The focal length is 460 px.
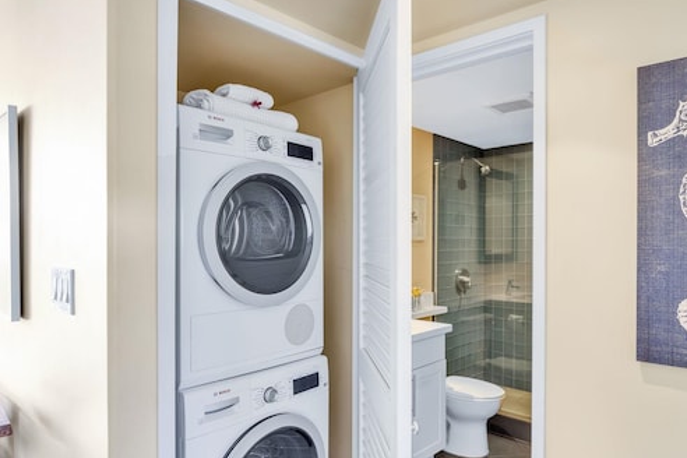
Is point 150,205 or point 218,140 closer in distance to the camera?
point 150,205

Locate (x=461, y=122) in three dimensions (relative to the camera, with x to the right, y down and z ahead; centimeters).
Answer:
(85, -76, 323)

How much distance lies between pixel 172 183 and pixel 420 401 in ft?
6.66

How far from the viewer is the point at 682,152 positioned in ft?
3.93

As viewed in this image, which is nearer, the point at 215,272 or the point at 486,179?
the point at 215,272

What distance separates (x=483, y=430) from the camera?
2972 millimetres

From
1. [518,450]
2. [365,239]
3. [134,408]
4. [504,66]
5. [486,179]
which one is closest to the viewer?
[134,408]

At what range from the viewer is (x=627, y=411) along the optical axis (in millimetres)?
1290

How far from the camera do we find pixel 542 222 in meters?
1.49

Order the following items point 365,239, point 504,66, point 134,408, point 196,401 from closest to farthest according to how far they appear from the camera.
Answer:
point 134,408 → point 196,401 → point 365,239 → point 504,66

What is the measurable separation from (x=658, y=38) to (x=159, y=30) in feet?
4.67

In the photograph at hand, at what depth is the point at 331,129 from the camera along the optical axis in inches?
86.6

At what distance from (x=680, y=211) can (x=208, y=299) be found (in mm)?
1436

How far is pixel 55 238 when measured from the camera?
1474 millimetres

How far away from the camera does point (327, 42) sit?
181 centimetres

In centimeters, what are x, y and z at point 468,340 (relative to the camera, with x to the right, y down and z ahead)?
(107, 95, 381)

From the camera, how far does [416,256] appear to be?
3337mm

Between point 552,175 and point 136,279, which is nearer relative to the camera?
point 136,279

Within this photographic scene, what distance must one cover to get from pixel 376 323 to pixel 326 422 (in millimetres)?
594

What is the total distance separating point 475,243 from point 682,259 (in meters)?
2.79

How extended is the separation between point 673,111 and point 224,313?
150 centimetres

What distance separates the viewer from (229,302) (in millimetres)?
1582

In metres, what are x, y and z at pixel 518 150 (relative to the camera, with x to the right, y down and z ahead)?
(1.55, -0.69, 3.94)
